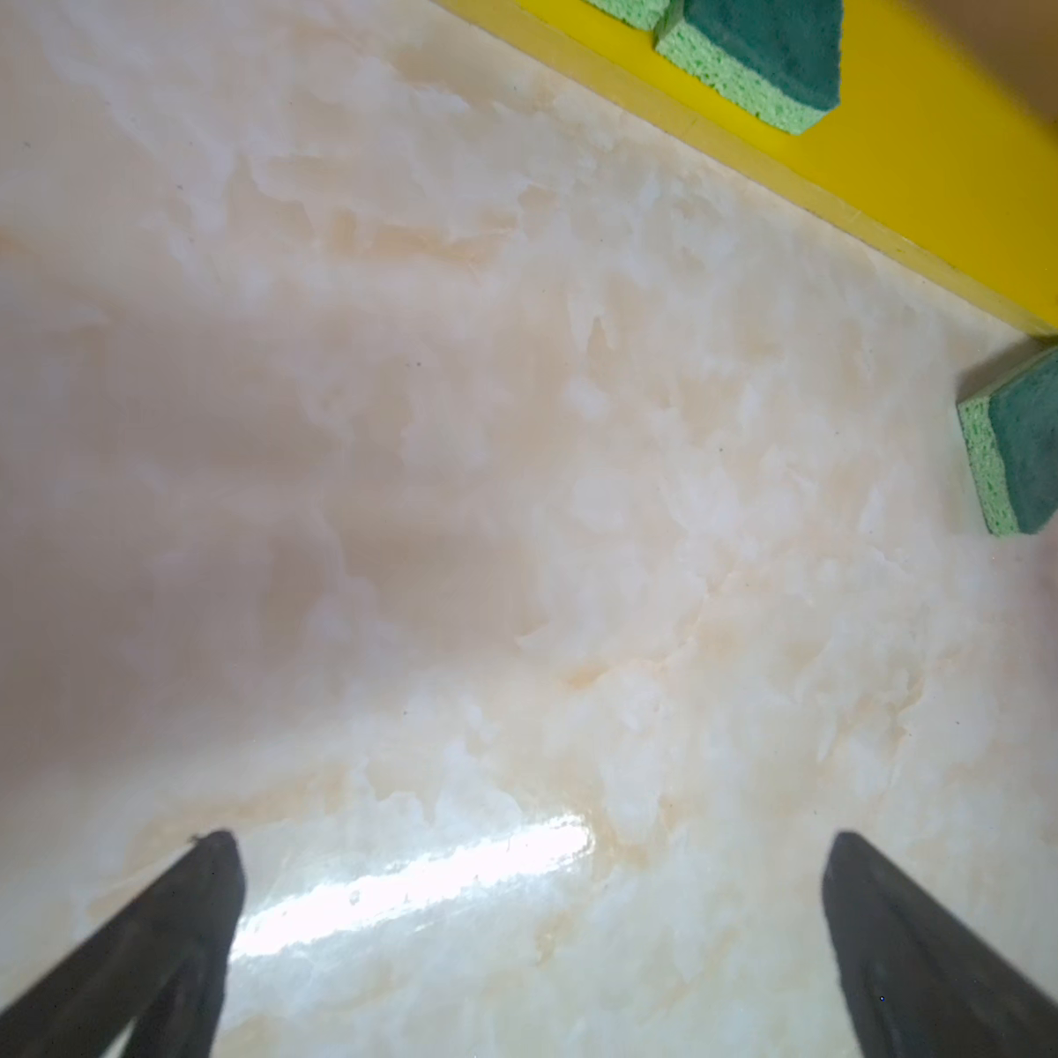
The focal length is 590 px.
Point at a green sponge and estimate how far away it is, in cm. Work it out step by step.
Pixel: (1034, 424)
Opposite edges: (1021, 365), (1056, 509)
Apparent size = sqrt((1056 - 1021)^2 + (509 - 365)^2) = 148 px
Physical size ≈ 7.3 cm
Distance = focal length * physical size / apparent size = 590 * 7.3 / 148 = 29.1 cm
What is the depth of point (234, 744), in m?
0.145
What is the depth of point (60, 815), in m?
0.129
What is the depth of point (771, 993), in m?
0.224
